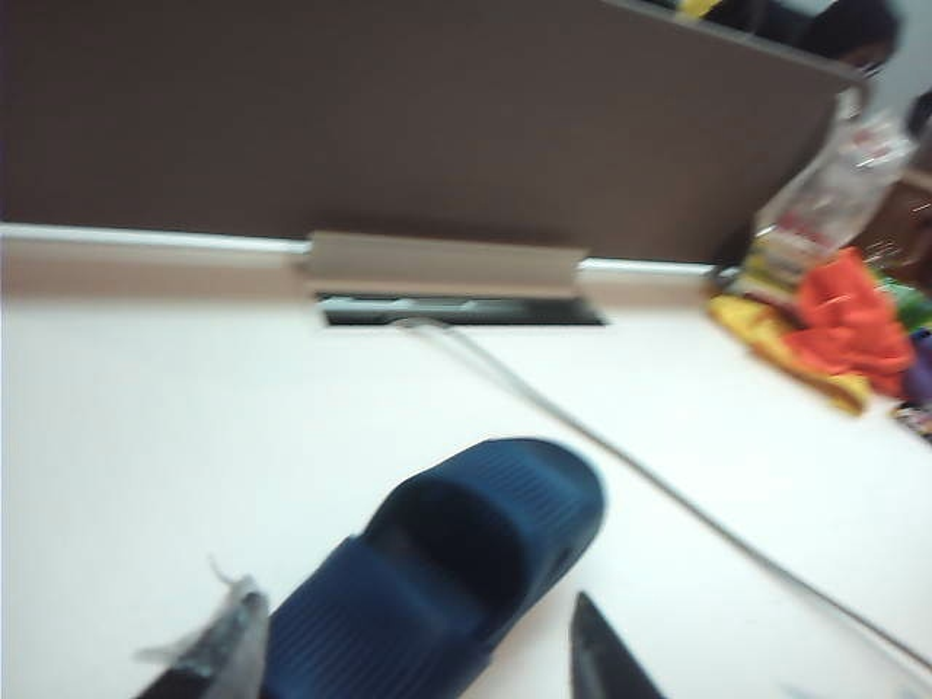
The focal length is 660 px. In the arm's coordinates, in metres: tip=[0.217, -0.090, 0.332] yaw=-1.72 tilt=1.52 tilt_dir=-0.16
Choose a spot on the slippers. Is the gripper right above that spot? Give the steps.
Slippers: at (453, 570)
Going straight down, the gripper lands: below the image
Gap right in the image: about 0.046 m
Gap up in the image: about 0.200 m
Image right, in the arm's axes = (cos(yaw), sin(yaw)) = (cos(-1.72), sin(-1.72)) = (-0.149, -0.989)
Image up, in the arm's axes = (-sin(yaw), cos(yaw)) = (0.989, -0.149)
Move = gap right * image right + gap up * image up = 0.046 * (-0.149, -0.989) + 0.200 * (0.989, -0.149) = (0.191, -0.075) m
Target = tip + move = (0.217, -0.090) + (0.191, -0.075) = (0.408, -0.165) m
Distance to move = sqrt(0.191^2 + (-0.075)^2) = 0.205 m
Lined up (within 0.02 m)? 0.205 >= 0.02, so no
